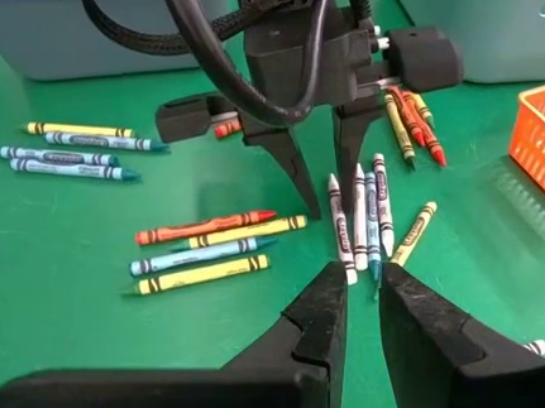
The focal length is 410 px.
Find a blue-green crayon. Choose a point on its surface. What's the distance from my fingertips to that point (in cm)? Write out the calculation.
Where the fingertips would meet: pixel (371, 285), depth ≈ 10.9 cm
Blue-green crayon: pixel (251, 244), depth ≈ 27.2 cm
Ahead = object depth − fingertip depth = 27.2 − 10.9 = 16.3 cm
Right of the fingertips ≈ -6.4 cm
Down from the fingertips ≈ 0.1 cm
Total distance = √(ahead² + right² + down²) = √(16.3² + (-6.4)² + 0.1²) = 17.5 cm
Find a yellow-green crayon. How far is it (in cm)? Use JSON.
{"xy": [287, 224], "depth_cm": 28.4}
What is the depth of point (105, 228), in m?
0.276
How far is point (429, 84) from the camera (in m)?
0.240
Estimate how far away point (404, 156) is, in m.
0.338
